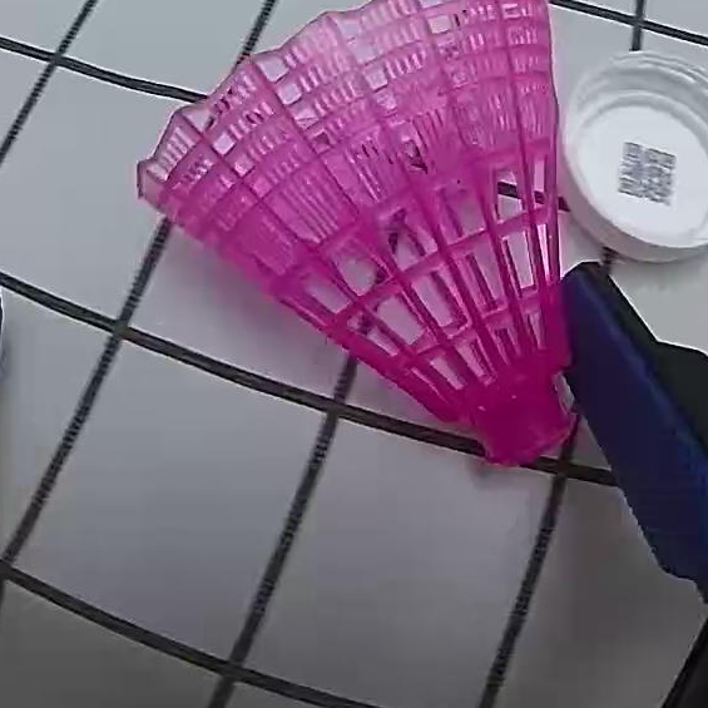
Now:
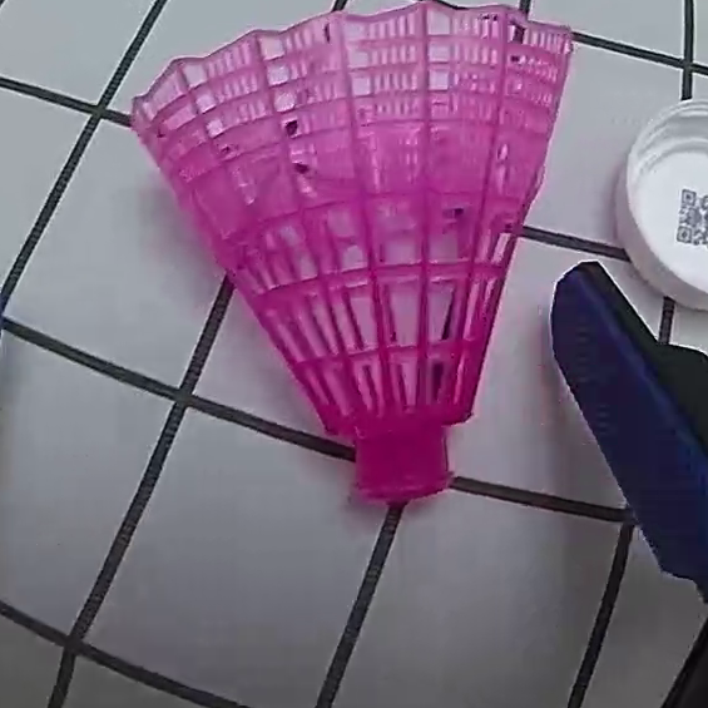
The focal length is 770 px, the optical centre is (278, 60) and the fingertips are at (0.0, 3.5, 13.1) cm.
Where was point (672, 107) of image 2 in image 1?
[615, 59]
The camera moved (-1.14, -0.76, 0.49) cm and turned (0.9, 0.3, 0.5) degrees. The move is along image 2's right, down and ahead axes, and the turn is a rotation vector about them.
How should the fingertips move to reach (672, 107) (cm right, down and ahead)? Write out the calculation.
Same point in image 1: (615, 59)
Lens distortion: too large to triangulate
Depth: about 14.2 cm
Right of the camera: about 8.0 cm
Down from the camera: about 1.0 cm
From the fingertips = (right, down, depth) - fingertips = (8.0, 1.0, 14.2) - (0.0, 3.5, 13.1) = (8.0, -2.5, 1.1) cm
Between the fingers? no
